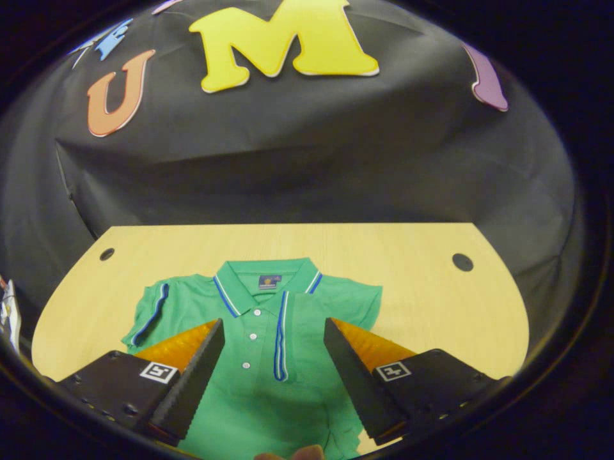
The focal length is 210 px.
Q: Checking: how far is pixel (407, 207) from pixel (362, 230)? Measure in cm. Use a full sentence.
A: The estimated distance from pixel (362, 230) to pixel (407, 207) is 13.4 centimetres.
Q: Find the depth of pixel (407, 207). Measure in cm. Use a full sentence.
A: The depth of pixel (407, 207) is 43.6 centimetres.
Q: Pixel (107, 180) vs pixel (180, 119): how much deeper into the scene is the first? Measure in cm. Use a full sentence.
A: Relative to the camera, pixel (107, 180) is deeper than pixel (180, 119) by 9.3 centimetres.
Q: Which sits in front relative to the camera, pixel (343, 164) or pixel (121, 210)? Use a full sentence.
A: In the depth comparison of pixel (343, 164) and pixel (121, 210), the closer one is pixel (343, 164).
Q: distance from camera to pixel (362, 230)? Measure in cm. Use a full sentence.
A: From the viewpoint of this photo, pixel (362, 230) is 42.0 centimetres away.
